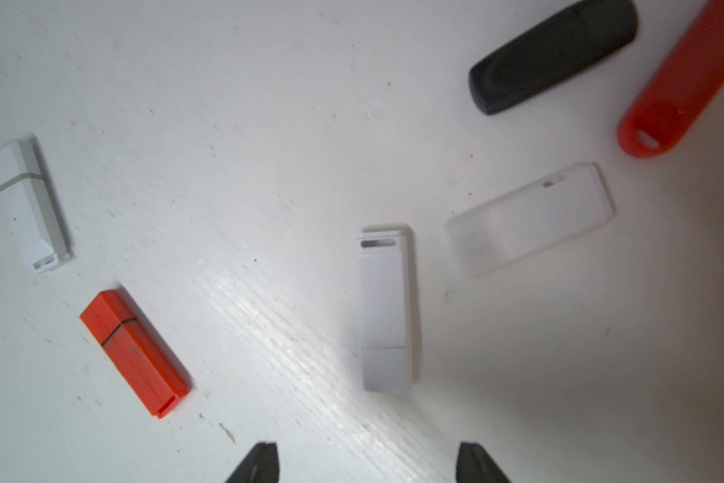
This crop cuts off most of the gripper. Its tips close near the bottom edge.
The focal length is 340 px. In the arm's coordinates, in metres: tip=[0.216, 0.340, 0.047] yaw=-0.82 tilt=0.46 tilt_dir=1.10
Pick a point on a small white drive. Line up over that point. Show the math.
Small white drive: at (16, 167)
Where the gripper would land: (375, 405)
Gap right in the image ≈ -0.155 m
Gap up in the image ≈ 0.089 m
Image right, in the arm's axes = (cos(yaw), sin(yaw)) = (cos(-0.82), sin(-0.82)) = (0.682, -0.731)
Image up, in the arm's axes = (-sin(yaw), cos(yaw)) = (0.731, 0.682)
Move = gap right · image right + gap up · image up = -0.155 · (0.682, -0.731) + 0.089 · (0.731, 0.682) = (-0.041, 0.174) m
Target = tip + move = (0.216, 0.340) + (-0.041, 0.174) = (0.175, 0.514) m
Distance to move = √((-0.041)² + 0.174²) = 0.179 m
Already lined up (within 0.02 m)? 0.179 ≥ 0.02, so no
